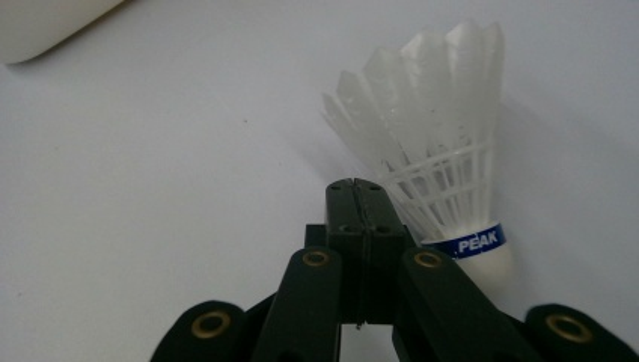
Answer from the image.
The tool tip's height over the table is 0.02 m.
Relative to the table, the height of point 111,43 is 0.00 m.
